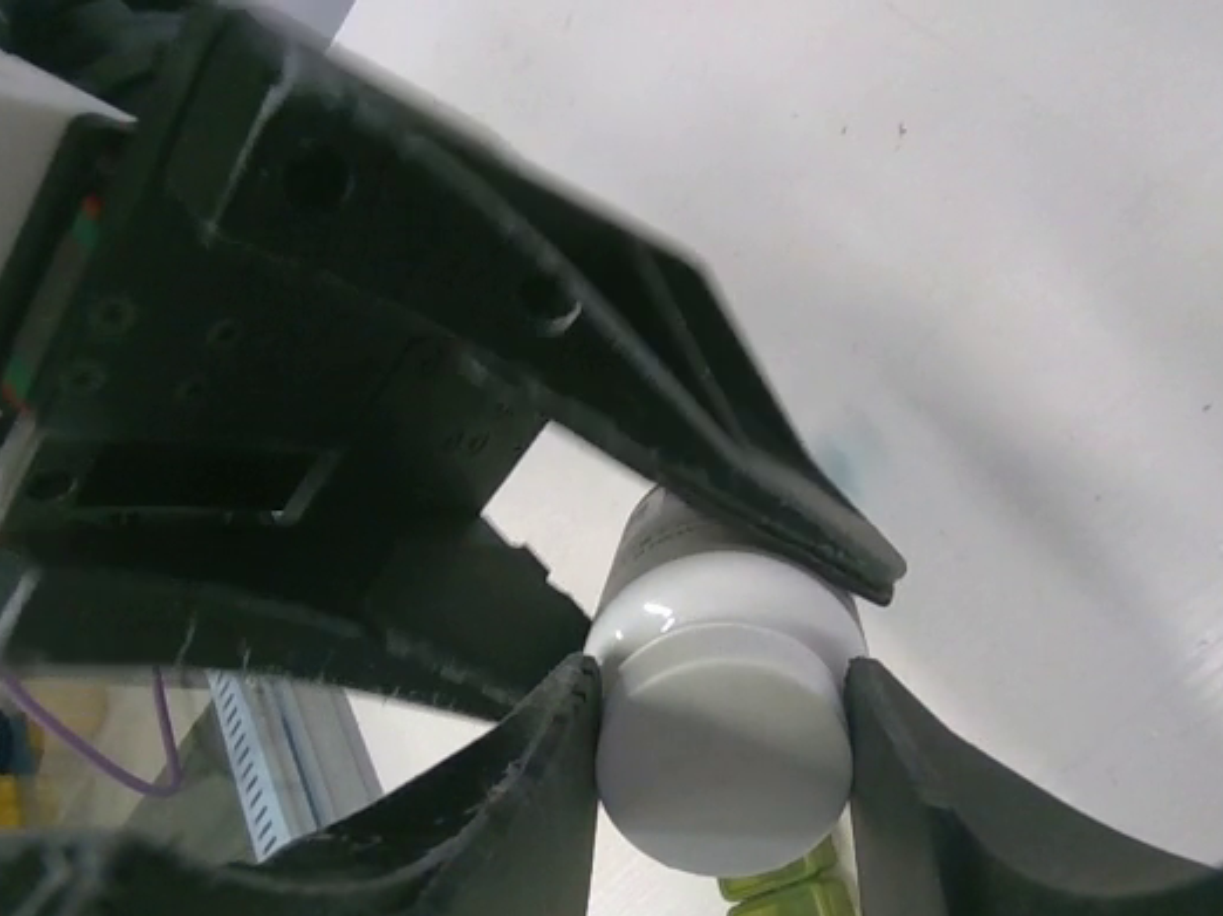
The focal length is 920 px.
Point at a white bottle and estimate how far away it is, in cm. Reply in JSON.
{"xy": [725, 645], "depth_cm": 13.1}
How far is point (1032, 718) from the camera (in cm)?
29.9
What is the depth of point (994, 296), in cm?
33.0
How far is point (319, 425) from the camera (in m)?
0.15
